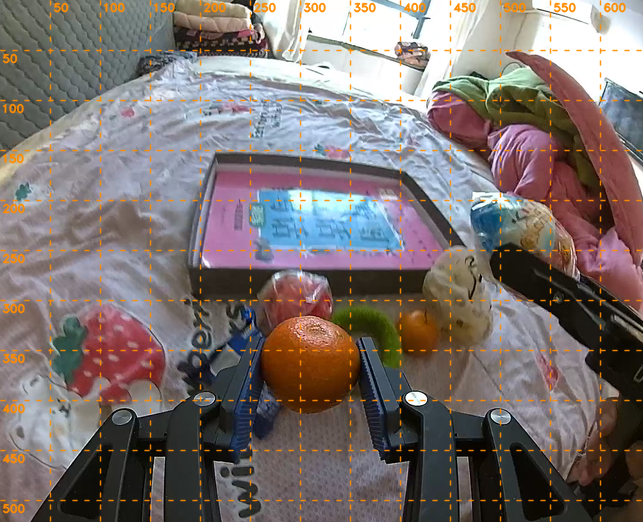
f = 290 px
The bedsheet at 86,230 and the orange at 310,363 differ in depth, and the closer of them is the orange.
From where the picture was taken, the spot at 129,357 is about 16.0 cm away.
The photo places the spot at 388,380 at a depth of 8.9 cm.
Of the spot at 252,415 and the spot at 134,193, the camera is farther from the spot at 134,193.
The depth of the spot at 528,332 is 28.0 cm.
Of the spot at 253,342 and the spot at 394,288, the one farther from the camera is the spot at 394,288.
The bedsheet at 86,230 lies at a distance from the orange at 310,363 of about 30.6 cm.
